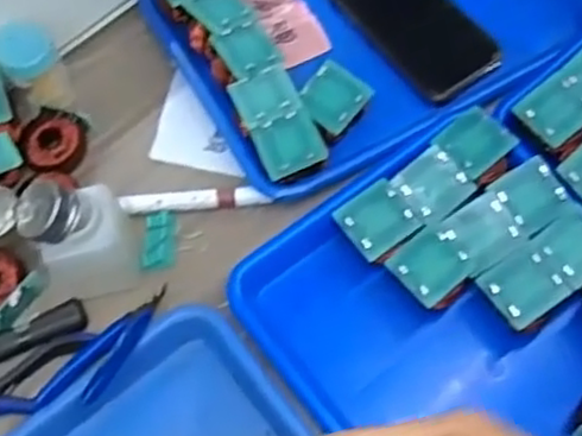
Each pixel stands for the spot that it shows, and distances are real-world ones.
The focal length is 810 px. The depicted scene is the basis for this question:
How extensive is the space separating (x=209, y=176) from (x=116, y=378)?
0.593ft

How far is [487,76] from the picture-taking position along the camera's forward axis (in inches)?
25.97

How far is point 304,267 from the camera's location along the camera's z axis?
1.945 feet

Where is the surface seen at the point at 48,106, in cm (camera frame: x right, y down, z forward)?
(-20.0, -9.2, 66.5)

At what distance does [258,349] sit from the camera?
22.41 inches

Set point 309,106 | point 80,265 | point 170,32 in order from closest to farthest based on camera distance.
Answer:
point 80,265 < point 309,106 < point 170,32

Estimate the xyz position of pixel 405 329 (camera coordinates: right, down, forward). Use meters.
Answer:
(0.084, 0.082, 0.595)

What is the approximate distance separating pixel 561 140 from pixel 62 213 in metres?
0.363

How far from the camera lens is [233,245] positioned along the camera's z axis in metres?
0.628

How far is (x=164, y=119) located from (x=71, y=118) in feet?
0.244

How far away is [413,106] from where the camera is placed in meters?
0.661

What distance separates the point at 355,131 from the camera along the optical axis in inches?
25.41

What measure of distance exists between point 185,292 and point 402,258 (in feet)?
0.538

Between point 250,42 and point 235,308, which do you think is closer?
point 235,308

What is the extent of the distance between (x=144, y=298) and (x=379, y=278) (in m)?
0.176

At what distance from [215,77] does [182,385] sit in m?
0.246

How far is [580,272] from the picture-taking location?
0.556m

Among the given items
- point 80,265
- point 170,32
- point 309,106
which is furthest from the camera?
point 170,32

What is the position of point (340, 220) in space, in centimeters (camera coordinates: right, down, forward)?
(3.5, 0.2, 57.7)

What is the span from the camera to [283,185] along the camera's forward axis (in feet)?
2.012

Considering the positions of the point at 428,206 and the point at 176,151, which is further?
the point at 176,151

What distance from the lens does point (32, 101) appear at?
661mm

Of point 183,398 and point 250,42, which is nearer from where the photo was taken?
point 183,398
